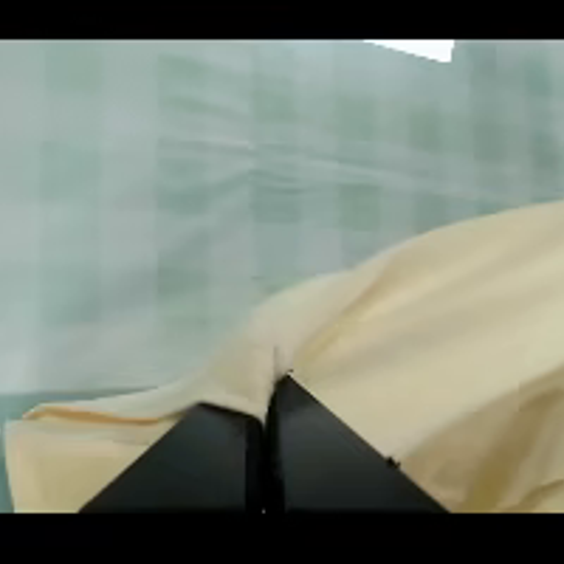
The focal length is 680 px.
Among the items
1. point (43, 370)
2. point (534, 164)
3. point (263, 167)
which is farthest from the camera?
point (534, 164)

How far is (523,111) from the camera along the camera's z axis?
659mm

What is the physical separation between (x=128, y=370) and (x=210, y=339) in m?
0.061

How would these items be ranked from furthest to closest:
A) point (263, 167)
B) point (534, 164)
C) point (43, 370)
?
1. point (534, 164)
2. point (263, 167)
3. point (43, 370)

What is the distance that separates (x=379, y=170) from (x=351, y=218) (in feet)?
0.177

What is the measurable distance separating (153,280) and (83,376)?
7.8 centimetres

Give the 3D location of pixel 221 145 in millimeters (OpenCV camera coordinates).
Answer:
(-44, -100, 495)

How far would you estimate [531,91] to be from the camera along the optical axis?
668 mm

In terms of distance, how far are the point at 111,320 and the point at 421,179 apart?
0.296 metres

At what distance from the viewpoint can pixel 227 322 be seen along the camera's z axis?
1.550 feet

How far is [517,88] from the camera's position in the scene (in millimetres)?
659

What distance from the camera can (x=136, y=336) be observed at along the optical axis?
440 millimetres

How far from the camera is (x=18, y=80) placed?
16.97 inches

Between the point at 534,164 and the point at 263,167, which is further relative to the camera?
the point at 534,164

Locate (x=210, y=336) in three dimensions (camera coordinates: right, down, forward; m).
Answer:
(-0.049, 0.038, 0.464)

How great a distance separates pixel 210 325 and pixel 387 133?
0.234m

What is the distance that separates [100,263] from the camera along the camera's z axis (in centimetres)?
43.7

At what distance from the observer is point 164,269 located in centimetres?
45.7

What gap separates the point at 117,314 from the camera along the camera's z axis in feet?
1.432

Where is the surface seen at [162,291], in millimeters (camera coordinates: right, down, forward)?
(-80, 7, 454)

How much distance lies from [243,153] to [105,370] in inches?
7.45

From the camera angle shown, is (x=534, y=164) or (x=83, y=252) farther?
(x=534, y=164)
